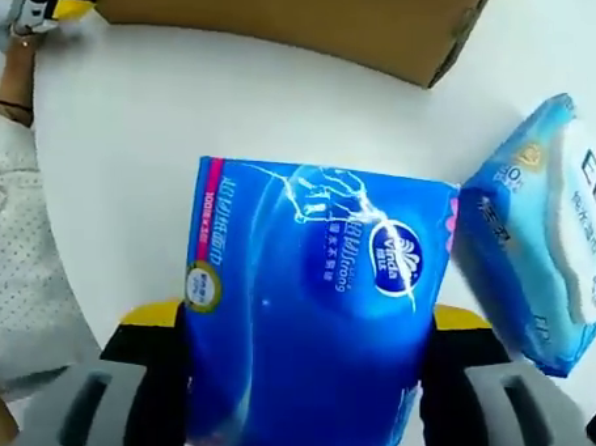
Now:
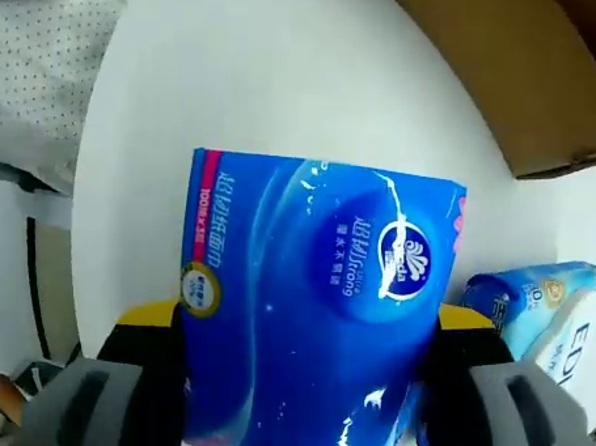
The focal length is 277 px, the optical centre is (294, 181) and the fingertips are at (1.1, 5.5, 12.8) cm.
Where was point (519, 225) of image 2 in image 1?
[464, 119]
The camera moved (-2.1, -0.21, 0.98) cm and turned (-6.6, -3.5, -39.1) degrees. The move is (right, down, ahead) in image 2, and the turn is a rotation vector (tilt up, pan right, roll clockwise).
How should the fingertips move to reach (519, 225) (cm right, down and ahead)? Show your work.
Same point in image 1: (464, 119)
Lens distortion: too large to triangulate
Estimated depth ≈ 13.5 cm
Right of the camera ≈ 14.7 cm
Down from the camera ≈ 2.9 cm
From the fingertips = (right, down, depth) - fingertips = (14.7, 2.9, 13.5) - (1.1, 5.5, 12.8) = (13.6, -2.6, 0.7) cm
Between the fingers? no
